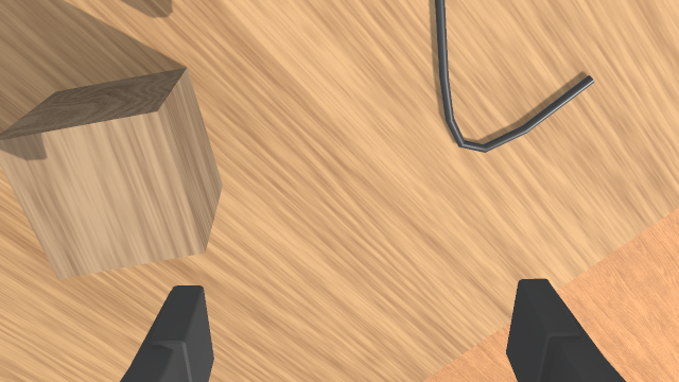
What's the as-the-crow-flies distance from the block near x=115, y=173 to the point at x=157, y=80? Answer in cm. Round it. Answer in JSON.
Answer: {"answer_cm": 4}
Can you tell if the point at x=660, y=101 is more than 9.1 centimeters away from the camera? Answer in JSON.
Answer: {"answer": true}
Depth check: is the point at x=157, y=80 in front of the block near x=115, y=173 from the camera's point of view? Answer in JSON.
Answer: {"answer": false}
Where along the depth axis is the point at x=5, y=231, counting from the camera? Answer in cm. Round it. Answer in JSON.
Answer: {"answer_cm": 23}
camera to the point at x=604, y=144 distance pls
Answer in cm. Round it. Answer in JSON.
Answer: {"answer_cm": 23}
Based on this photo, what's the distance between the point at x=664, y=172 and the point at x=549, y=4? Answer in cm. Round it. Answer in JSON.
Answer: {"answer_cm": 10}
